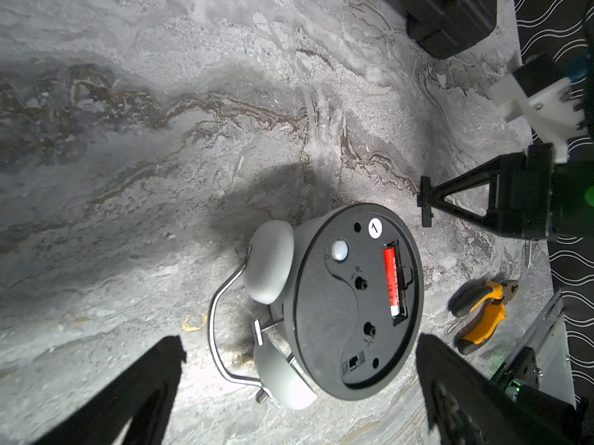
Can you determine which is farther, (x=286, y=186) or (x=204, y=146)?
(x=286, y=186)

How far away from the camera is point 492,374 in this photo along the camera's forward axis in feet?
1.21

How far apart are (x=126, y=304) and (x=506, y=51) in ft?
2.08

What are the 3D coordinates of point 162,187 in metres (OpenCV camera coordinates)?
(-0.082, -0.020, 0.153)

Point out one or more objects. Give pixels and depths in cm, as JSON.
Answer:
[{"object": "battery", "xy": [392, 283], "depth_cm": 18.2}]

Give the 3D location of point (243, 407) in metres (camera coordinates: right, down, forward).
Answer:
(-0.037, 0.119, 0.178)

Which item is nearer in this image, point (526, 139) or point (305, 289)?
point (305, 289)

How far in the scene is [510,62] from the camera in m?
0.43

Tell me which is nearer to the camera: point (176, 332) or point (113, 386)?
point (113, 386)

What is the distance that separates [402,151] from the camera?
0.883 ft

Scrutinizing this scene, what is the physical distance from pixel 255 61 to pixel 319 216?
123mm

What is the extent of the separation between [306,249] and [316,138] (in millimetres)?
106

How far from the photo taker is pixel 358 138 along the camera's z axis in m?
0.24

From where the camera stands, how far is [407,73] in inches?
10.88

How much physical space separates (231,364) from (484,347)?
372mm

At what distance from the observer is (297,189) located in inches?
7.94

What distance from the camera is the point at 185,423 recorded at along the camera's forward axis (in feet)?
0.53

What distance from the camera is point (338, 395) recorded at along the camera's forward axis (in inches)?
5.96
